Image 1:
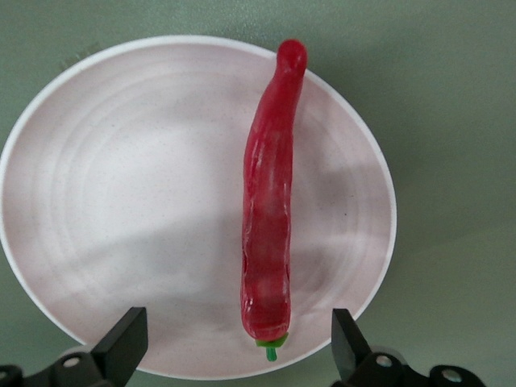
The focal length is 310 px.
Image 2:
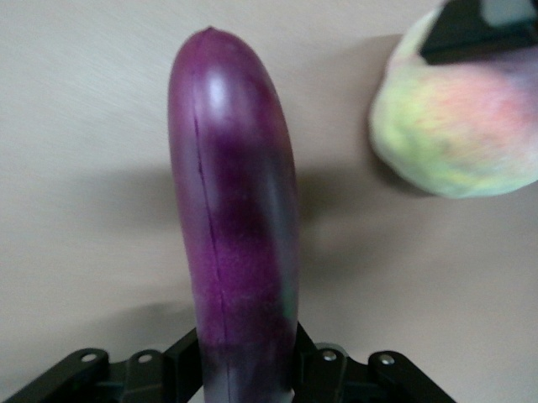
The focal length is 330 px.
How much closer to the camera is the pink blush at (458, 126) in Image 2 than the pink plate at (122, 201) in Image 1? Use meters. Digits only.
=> 0.053
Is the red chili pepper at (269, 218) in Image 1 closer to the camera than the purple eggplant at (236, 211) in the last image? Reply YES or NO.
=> NO.
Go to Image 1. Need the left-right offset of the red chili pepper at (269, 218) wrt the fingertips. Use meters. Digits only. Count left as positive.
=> -0.015
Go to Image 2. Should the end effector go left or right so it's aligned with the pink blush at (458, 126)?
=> right
